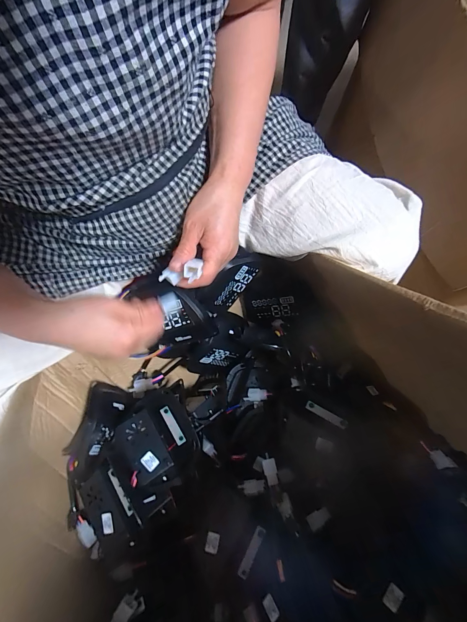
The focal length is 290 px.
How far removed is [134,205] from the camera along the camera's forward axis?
1.056 ft

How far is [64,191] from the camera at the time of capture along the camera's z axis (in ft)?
0.879

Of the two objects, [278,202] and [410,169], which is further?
[410,169]

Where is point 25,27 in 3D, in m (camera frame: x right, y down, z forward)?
(-0.112, -0.153, 0.158)

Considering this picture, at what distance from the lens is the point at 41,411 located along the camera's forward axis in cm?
38.8

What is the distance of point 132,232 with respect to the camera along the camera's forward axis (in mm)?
339

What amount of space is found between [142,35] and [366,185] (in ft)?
0.922

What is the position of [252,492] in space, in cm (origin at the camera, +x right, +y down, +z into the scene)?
(2.6, 24.8, 40.0)

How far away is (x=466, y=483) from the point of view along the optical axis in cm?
33.0

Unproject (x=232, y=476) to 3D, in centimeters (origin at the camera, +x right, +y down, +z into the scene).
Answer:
(-0.1, 24.9, 44.1)

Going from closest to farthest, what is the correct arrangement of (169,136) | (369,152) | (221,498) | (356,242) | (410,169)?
(169,136)
(356,242)
(221,498)
(410,169)
(369,152)

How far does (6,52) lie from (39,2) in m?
0.031

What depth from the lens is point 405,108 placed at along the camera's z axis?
463 millimetres

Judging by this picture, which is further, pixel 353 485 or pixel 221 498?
pixel 221 498

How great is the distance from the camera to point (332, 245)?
342mm

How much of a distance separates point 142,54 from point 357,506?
1.581 ft

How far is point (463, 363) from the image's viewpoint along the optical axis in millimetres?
269

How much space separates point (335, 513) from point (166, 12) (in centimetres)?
50.5

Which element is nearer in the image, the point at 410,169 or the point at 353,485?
the point at 353,485

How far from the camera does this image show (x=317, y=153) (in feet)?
1.209

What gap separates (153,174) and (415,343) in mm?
327

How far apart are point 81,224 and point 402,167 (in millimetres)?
495

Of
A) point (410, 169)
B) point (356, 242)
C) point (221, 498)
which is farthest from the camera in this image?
point (410, 169)
